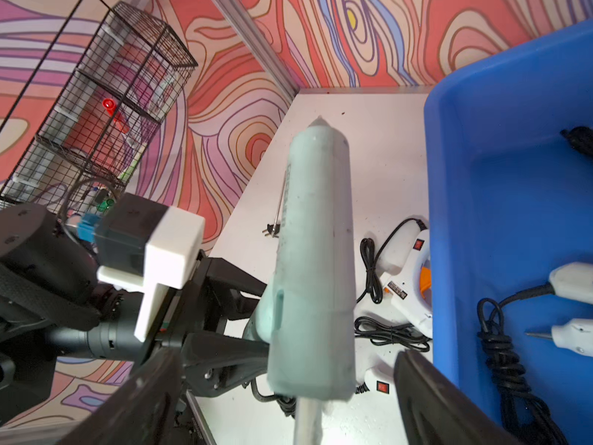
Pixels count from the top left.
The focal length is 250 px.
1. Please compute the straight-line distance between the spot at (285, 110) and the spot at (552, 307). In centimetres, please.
The segment joining the spot at (285, 110) and the spot at (552, 307) has a length of 70.9 centimetres.
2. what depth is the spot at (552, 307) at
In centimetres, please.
The estimated depth of the spot at (552, 307) from the camera is 27.1 centimetres.
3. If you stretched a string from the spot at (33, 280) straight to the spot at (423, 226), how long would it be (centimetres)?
The 3D distance between the spot at (33, 280) and the spot at (423, 226) comes to 42.5 centimetres.
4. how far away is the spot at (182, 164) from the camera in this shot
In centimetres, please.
The camera depth at the spot at (182, 164) is 60.5 centimetres.
